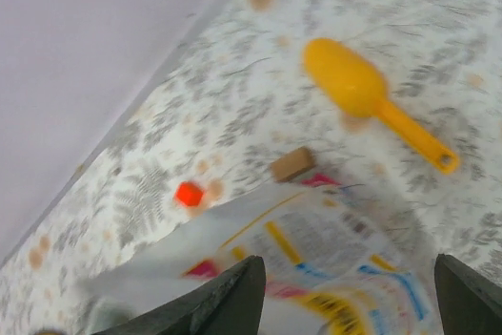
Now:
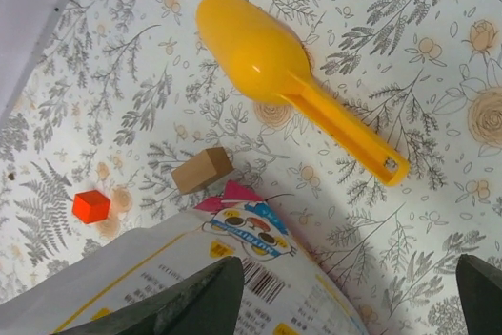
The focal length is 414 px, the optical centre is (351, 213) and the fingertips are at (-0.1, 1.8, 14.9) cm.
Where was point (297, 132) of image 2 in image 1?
[372, 137]
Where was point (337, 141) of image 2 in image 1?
[404, 145]
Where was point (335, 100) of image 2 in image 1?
[405, 116]
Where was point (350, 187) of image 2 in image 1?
[409, 179]
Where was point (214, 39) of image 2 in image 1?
[318, 69]
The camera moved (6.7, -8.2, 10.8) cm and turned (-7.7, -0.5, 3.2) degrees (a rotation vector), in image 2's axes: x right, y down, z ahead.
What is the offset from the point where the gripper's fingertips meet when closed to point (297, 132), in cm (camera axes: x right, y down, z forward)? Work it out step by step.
Match in image 1: (372, 137)
Lens distortion: small
Corrected for the turn = (372, 137) rotated by (7.7, 0.5, -3.2) degrees = (370, 76)
Disparity in x = 370 - 297 = 73 px
Pixels from centre = 370 - 351 = 19 px
Depth = (focal length · move right - pixels from centre · move ahead) / disparity = (414 · 6.7 - 19 · 10.8) / 73 = (2773.8 - 205.2) / 73 = 2568.6 / 73 = 35.2 cm
Right of the camera = (x - centre x) · depth / focal length = (297 - 351) · 35.2 / 414 = -4.6 cm
Down from the camera = (y - centre y) · depth / focal length = (132 - 213) · 35.2 / 414 = -6.9 cm
Offset = (right, down, depth) - fingertips = (-4.6, -6.9, 35.2) - (-0.1, 1.8, 14.9) = (-4.5, -8.7, 20.3) cm
Would the fingertips close on that exact spot? no
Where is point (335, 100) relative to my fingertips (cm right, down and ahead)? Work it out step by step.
Match in image 1: (405, 116)
Lens distortion: small
Corrected for the turn = (405, 116) rotated by (7.7, 0.5, -3.2) degrees = (404, 52)
Disparity in x = 404 - 335 = 69 px
Pixels from centre = 404 - 351 = 53 px
Depth = (focal length · move right - pixels from centre · move ahead) / disparity = (414 · 6.7 - 53 · 10.8) / 69 = (2773.8 - 572.4) / 69 = 2201.4 / 69 = 31.9 cm
Right of the camera = (x - centre x) · depth / focal length = (335 - 351) · 31.9 / 414 = -1.2 cm
Down from the camera = (y - centre y) · depth / focal length = (100 - 213) · 31.9 / 414 = -8.7 cm
Offset = (right, down, depth) - fingertips = (-1.2, -8.7, 31.9) - (-0.1, 1.8, 14.9) = (-1.1, -10.5, 17.0) cm
Would the fingertips close on that exact spot? no
